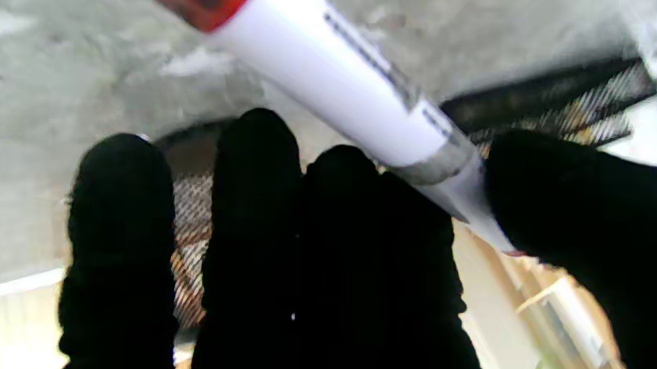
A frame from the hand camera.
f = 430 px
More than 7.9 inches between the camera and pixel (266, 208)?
No
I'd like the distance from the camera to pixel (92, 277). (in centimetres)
Around 8.9 centimetres.
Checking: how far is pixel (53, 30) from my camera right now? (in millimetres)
Close to 119 millimetres.
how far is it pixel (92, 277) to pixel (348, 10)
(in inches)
Roughly 4.7 inches.
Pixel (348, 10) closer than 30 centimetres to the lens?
Yes
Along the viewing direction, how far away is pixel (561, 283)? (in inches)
The camera is 23.4 inches from pixel (561, 283).
